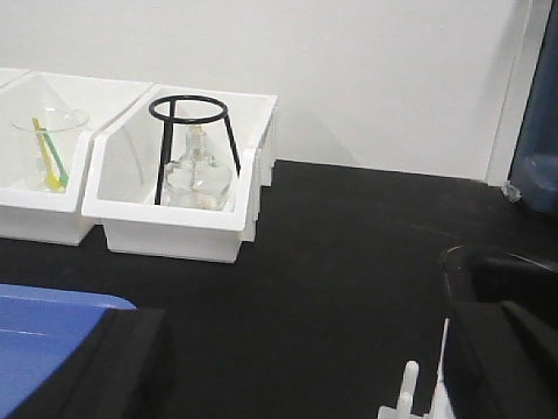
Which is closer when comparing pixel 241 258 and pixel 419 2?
pixel 241 258

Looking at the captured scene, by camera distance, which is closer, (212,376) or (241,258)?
(212,376)

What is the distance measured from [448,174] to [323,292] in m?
0.326

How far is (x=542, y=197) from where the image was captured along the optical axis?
65.0 cm

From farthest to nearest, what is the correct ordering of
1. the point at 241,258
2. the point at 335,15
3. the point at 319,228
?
the point at 335,15
the point at 319,228
the point at 241,258

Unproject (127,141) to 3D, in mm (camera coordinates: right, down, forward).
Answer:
(-155, -70, 599)

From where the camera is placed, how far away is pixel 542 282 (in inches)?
22.39

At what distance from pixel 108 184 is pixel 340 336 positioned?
26.1cm

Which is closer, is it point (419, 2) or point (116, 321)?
point (116, 321)

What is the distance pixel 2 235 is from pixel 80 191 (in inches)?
4.33

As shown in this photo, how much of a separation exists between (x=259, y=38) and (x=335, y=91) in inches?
4.59

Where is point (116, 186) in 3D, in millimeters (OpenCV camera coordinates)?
(-159, -22, 577)

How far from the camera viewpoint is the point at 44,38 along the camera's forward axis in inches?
30.20

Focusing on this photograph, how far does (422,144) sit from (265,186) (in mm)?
219

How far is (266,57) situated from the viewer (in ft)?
2.409

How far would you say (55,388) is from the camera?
90 mm

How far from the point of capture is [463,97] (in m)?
0.720

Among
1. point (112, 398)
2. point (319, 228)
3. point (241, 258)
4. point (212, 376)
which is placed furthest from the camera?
point (319, 228)

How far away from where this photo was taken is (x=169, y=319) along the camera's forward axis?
497 mm

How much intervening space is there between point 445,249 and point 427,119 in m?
0.209

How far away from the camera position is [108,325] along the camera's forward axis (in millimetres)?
107

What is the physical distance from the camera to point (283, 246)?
60.2 centimetres

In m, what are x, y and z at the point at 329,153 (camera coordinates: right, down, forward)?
(0.069, -0.077, 0.783)
